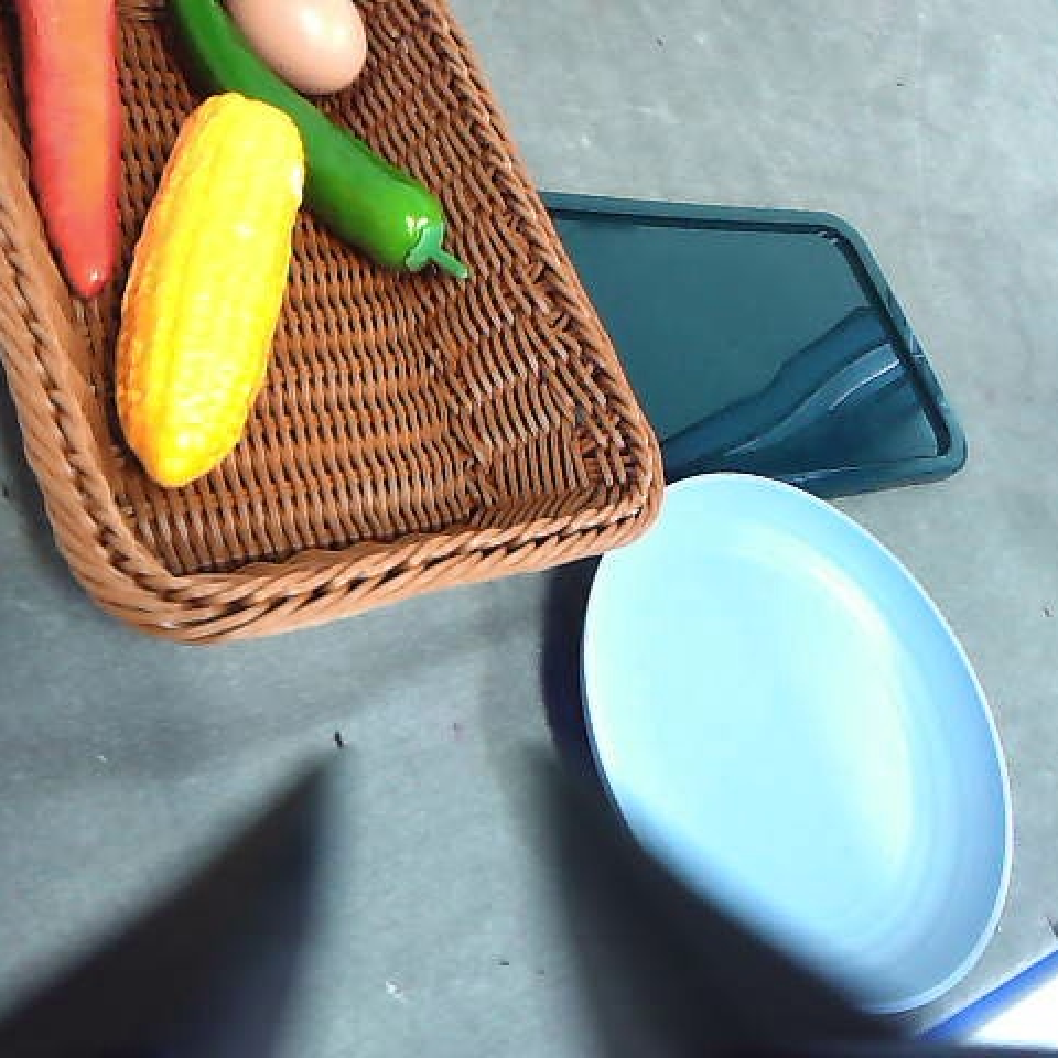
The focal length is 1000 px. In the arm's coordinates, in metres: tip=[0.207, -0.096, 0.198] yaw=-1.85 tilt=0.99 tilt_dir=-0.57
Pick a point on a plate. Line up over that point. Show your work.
Plate: pixel (790, 730)
Going straight down, the gripper lands at: (165, 986)
Gap right in the image ≈ 0.230 m
Gap up in the image ≈ 0.104 m
Image right, in the arm's axes = (cos(yaw), sin(yaw)) = (cos(-1.85), sin(-1.85)) = (-0.276, -0.961)
Image up, in the arm's axes = (-sin(yaw), cos(yaw)) = (0.961, -0.276)
Move = gap right · image right + gap up · image up = 0.230 · (-0.276, -0.961) + 0.104 · (0.961, -0.276) = (0.036, -0.250) m
Goal = tip + move = (0.207, -0.096) + (0.036, -0.250) = (0.243, -0.346) m
Distance to move = √(0.036² + (-0.250)²) = 0.253 m
Lined up to begin with (within 0.02 m)? 0.253 ≥ 0.02, so no
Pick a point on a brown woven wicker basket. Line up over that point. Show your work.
Brown woven wicker basket: pixel (444, 452)
Going straight down, the gripper lands at: (165, 986)
Gap right in the image ≈ 0.071 m
Gap up in the image ≈ 0.180 m
Image right, in the arm's axes = (cos(yaw), sin(yaw)) = (cos(-1.85), sin(-1.85)) = (-0.276, -0.961)
Image up, in the arm's axes = (-sin(yaw), cos(yaw)) = (0.961, -0.276)
Move = gap right · image right + gap up · image up = 0.071 · (-0.276, -0.961) + 0.180 · (0.961, -0.276) = (0.153, -0.118) m
Goal = tip + move = (0.207, -0.096) + (0.153, -0.118) = (0.360, -0.214) m
Distance to move = √(0.153² + (-0.118)²) = 0.193 m
Lined up to begin with (within 0.02 m)? 0.193 ≥ 0.02, so no
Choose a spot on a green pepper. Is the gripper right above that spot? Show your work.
Green pepper: pixel (338, 166)
Going straight down, the gripper lands at: (165, 986)
Gap right in the image ≈ 0.014 m
Gap up in the image ≈ 0.268 m
Image right, in the arm's axes = (cos(yaw), sin(yaw)) = (cos(-1.85), sin(-1.85)) = (-0.276, -0.961)
Image up, in the arm's axes = (-sin(yaw), cos(yaw)) = (0.961, -0.276)
Move = gap right · image right + gap up · image up = 0.014 · (-0.276, -0.961) + 0.268 · (0.961, -0.276) = (0.254, -0.087) m
Goal = tip + move = (0.207, -0.096) + (0.254, -0.087) = (0.461, -0.183) m
Distance to move = √(0.254² + (-0.087)²) = 0.268 m
Lined up (within 0.02 m)? 0.268 ≥ 0.02, so no
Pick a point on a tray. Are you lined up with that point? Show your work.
Tray: pixel (741, 331)
Going straight down, the gripper lands at: (165, 986)
Gap right in the image ≈ 0.233 m
Gap up in the image ≈ 0.305 m
Image right, in the arm's axes = (cos(yaw), sin(yaw)) = (cos(-1.85), sin(-1.85)) = (-0.276, -0.961)
Image up, in the arm's axes = (-sin(yaw), cos(yaw)) = (0.961, -0.276)
Move = gap right · image right + gap up · image up = 0.233 · (-0.276, -0.961) + 0.305 · (0.961, -0.276) = (0.229, -0.308) m
Goal = tip + move = (0.207, -0.096) + (0.229, -0.308) = (0.436, -0.404) m
Distance to move = √(0.229² + (-0.308)²) = 0.384 m
Lined up (within 0.02 m)? 0.384 ≥ 0.02, so no
